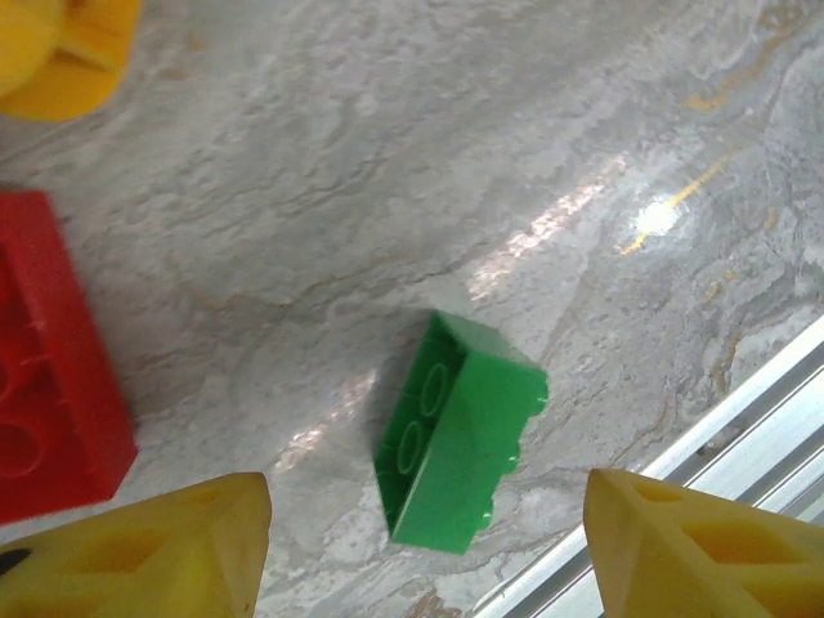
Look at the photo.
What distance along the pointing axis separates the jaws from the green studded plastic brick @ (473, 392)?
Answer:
Roughly 0.019 metres.
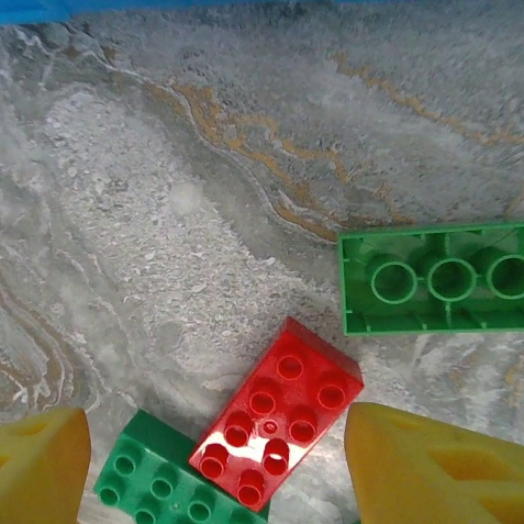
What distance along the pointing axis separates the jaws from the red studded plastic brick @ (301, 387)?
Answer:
Roughly 0.044 metres.
